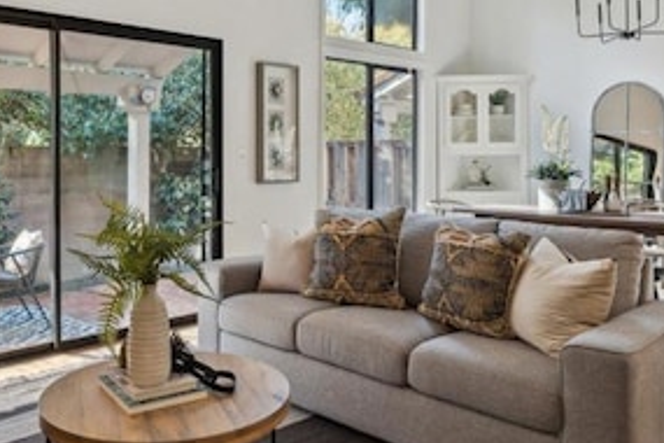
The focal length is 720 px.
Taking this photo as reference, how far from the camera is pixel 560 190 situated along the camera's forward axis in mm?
5530

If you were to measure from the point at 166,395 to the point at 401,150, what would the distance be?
5.18 meters

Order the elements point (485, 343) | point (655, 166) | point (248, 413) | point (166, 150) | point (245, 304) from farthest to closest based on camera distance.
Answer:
point (655, 166) → point (166, 150) → point (245, 304) → point (485, 343) → point (248, 413)

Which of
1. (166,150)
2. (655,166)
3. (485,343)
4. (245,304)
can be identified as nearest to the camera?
(485,343)

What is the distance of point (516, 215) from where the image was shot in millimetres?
4991

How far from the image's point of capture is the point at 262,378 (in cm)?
255

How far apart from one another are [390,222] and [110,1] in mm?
2258

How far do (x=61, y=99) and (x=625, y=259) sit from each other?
3.16 metres

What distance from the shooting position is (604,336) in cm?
252

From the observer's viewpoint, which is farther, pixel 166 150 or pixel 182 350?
pixel 166 150

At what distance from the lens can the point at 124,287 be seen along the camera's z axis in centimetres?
231

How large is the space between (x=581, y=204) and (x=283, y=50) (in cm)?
245

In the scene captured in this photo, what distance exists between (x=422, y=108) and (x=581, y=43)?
1600mm

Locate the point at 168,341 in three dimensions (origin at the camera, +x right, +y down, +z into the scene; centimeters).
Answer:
(-55, 39, 242)

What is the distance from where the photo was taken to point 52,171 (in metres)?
4.17

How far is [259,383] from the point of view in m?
2.50

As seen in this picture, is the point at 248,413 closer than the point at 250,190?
Yes

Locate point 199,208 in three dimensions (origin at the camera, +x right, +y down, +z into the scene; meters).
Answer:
(-0.96, -0.10, 5.12)

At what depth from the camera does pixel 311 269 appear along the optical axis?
3.74 metres

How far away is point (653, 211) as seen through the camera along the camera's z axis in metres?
5.42

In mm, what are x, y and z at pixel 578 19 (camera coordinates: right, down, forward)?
(2252, -1874, 6681)

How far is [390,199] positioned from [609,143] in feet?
6.81

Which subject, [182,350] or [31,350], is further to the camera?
[31,350]
